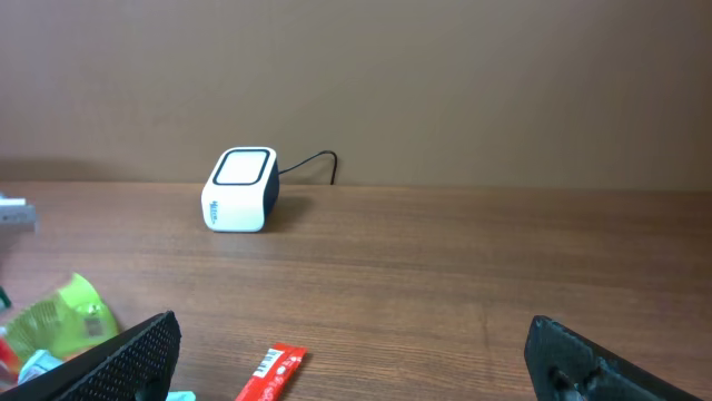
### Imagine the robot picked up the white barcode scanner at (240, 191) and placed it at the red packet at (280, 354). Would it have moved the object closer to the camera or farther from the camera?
closer

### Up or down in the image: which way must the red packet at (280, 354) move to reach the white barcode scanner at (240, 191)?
up

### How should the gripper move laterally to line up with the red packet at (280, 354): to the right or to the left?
left

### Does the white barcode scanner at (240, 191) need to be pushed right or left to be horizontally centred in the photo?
right

